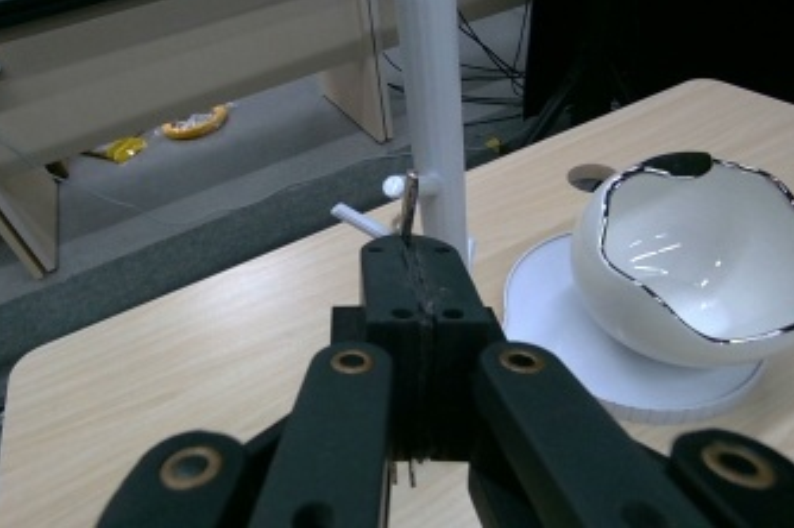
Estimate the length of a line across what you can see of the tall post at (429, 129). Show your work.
True size ≈ 2.0 cm
Opposite edges: (407, 132), (461, 127)
Size in the image = √((461 − 407)² + (132 − 127)²) = 54 px
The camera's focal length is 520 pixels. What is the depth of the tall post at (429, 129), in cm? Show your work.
Depth = focal length × true size / size in the image = 520 × 2.0 / 54 = 19.3 cm
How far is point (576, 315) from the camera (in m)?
0.368
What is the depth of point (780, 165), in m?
0.487
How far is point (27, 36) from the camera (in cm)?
117.9
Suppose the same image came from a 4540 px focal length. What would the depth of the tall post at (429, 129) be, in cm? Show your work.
Depth = focal length × true size / size in the image = 4540 × 2.0 / 54 = 168.1 cm
